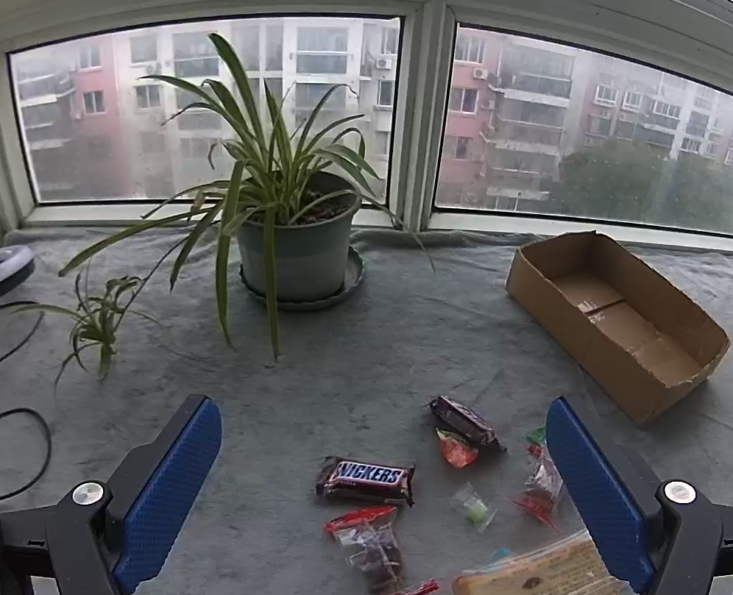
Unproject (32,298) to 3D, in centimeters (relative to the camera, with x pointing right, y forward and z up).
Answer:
(-44.5, 48.5, -0.7)

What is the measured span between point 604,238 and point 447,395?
33.7 cm

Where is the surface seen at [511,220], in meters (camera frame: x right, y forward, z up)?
(0.222, 0.666, 0.118)

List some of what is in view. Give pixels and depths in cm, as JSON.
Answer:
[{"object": "potted spider plant", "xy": [292, 235], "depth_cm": 43.5}, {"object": "dark bar", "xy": [464, 421], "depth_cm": 36.4}]

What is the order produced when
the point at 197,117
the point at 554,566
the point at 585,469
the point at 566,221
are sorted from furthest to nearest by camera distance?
the point at 566,221, the point at 197,117, the point at 554,566, the point at 585,469

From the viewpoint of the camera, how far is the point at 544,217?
0.68 m

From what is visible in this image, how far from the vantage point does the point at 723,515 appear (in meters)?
0.06

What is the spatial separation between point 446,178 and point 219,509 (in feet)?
1.73

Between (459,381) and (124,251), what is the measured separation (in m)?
0.48

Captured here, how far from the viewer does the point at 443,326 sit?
0.50 metres

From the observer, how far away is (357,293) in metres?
0.54

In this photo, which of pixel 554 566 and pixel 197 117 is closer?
pixel 554 566

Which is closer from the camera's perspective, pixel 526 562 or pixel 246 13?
pixel 526 562

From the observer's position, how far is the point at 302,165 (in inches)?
17.44

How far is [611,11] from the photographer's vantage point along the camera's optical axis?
41.6 cm

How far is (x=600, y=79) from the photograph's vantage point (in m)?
0.53

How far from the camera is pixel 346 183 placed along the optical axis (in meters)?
0.52

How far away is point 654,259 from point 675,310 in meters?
0.21
